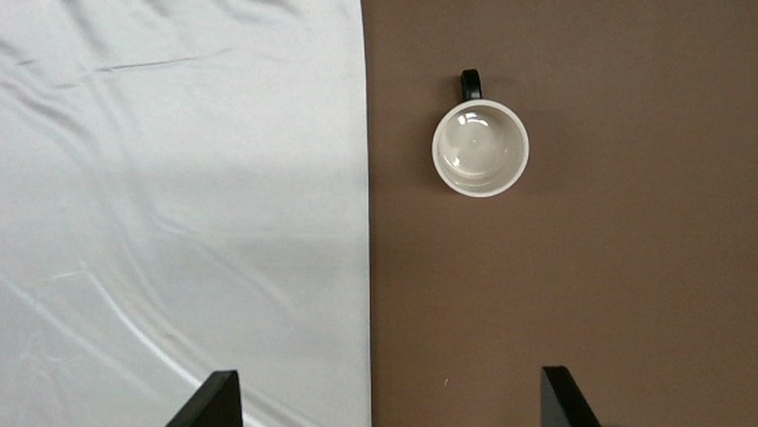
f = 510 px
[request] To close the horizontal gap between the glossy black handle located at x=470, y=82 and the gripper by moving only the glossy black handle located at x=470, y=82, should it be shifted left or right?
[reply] left
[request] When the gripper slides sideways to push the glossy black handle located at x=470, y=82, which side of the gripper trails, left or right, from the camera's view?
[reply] left
